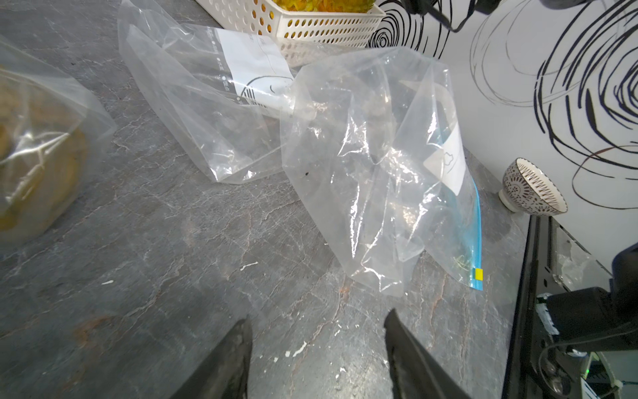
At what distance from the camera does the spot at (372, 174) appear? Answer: about 17.1 cm
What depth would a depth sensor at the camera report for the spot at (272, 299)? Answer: about 18.3 cm
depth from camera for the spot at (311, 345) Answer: about 17.8 cm
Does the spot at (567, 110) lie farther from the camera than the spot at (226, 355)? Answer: yes
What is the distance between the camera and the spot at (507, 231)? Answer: about 39.3 cm
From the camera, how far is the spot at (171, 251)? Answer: about 17.2 cm
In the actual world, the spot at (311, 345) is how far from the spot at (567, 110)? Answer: about 60.6 cm
